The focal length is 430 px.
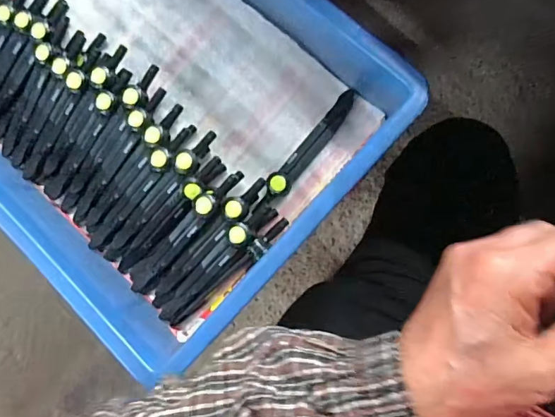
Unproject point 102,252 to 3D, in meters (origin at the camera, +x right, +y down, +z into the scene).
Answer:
(-0.156, 0.040, 0.381)

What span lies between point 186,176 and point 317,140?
115 millimetres

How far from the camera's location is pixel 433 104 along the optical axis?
0.87m

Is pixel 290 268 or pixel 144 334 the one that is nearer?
pixel 144 334

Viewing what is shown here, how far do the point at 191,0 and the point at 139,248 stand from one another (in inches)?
9.11

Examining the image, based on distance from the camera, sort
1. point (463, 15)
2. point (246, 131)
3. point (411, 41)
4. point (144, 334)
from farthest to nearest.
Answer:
1. point (411, 41)
2. point (463, 15)
3. point (246, 131)
4. point (144, 334)

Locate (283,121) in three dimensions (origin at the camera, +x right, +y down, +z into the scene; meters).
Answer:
(0.005, -0.077, 0.379)

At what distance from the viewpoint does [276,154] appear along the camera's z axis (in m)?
0.38

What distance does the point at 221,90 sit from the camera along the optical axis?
0.39 meters

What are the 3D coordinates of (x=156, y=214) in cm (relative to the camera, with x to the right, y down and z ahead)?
(-10.3, 0.5, 36.4)

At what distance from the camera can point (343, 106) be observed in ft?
1.20

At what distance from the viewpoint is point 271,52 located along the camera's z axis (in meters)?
0.38

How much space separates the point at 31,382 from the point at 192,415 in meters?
0.87

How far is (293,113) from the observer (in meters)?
0.38

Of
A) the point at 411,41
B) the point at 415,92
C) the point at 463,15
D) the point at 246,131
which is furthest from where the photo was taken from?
the point at 411,41

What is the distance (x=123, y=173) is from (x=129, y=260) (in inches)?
2.99

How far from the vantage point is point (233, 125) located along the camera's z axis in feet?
1.25

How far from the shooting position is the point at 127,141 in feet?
1.21

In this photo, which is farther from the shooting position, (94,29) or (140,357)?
(94,29)

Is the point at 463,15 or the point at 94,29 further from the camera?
the point at 463,15

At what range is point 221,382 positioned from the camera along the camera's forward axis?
0.772 ft

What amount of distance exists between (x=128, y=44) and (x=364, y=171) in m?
0.26

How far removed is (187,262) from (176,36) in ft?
0.69
